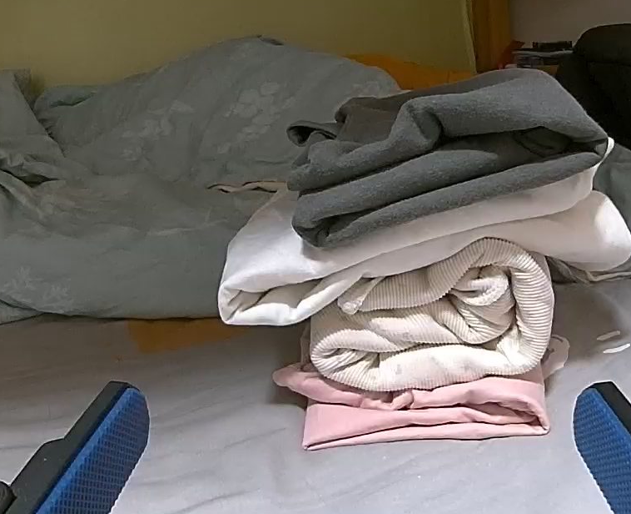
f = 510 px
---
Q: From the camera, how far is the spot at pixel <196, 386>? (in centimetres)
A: about 33.4 centimeters
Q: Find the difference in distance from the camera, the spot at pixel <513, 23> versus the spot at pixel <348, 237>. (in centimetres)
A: about 86.3 centimeters
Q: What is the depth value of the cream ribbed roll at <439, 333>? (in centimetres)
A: about 26.2 centimeters
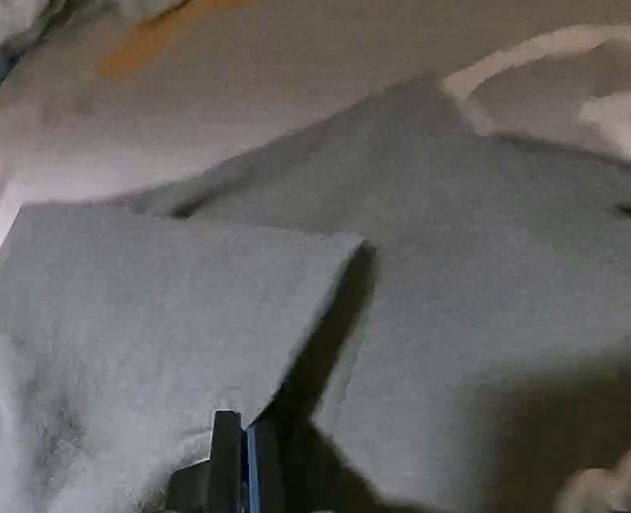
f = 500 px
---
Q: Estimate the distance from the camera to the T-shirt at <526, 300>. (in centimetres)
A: about 12.4 centimeters
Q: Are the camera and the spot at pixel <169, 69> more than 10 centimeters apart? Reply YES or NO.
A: YES
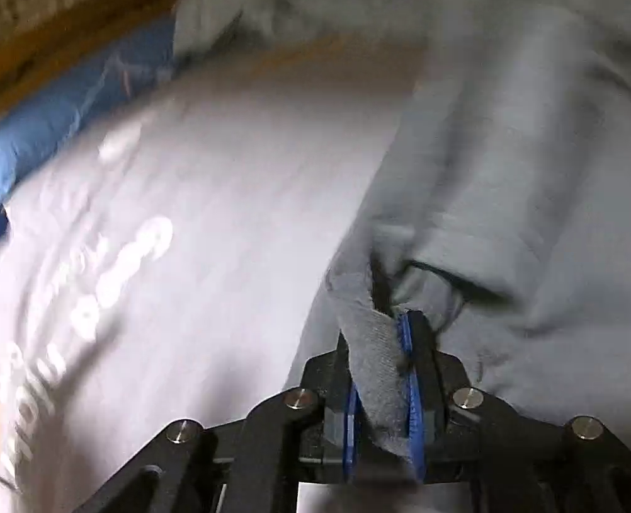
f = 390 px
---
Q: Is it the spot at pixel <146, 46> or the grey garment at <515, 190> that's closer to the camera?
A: the grey garment at <515, 190>
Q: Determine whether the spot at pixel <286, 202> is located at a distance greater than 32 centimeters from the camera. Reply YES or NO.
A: NO
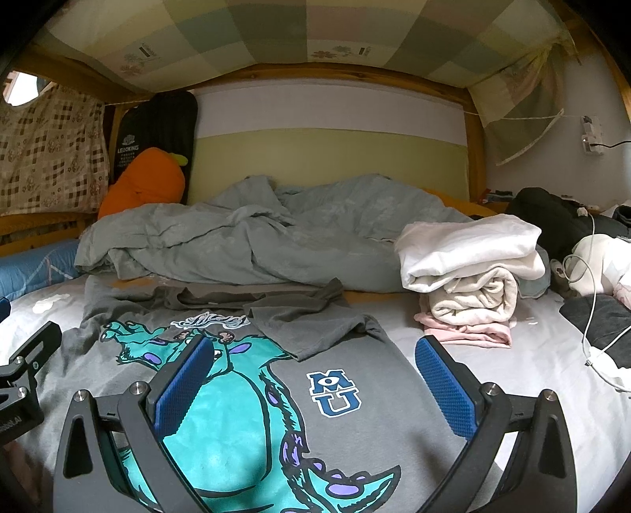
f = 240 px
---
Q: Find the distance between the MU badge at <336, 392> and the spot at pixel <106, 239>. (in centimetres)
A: about 79.0 centimeters
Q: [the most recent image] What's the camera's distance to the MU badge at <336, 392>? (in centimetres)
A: about 20.4 centimeters
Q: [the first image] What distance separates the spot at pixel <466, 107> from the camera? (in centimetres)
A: about 22.4 centimeters
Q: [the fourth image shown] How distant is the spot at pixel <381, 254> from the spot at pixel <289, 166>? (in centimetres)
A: about 73.0 centimeters
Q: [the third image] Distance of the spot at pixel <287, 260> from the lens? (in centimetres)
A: about 20.5 centimeters
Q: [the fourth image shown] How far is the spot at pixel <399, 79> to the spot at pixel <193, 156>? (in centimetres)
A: about 111.7 centimeters
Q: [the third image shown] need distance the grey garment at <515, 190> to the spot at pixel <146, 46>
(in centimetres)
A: about 71.8 centimeters
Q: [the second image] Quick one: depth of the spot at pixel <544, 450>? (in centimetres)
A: about 10.1 centimeters
